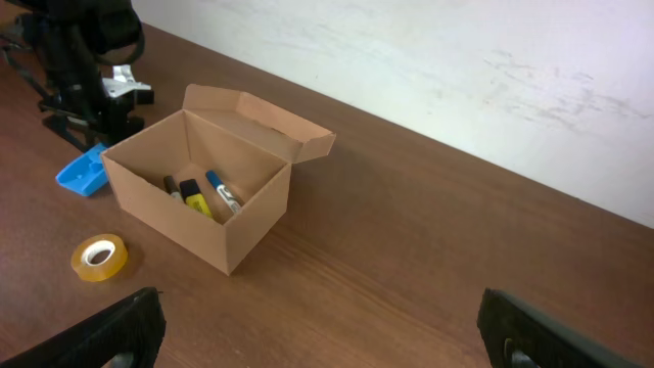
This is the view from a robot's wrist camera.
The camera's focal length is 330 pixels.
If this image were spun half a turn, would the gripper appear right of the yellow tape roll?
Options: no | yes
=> no
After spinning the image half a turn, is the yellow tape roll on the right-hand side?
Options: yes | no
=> yes
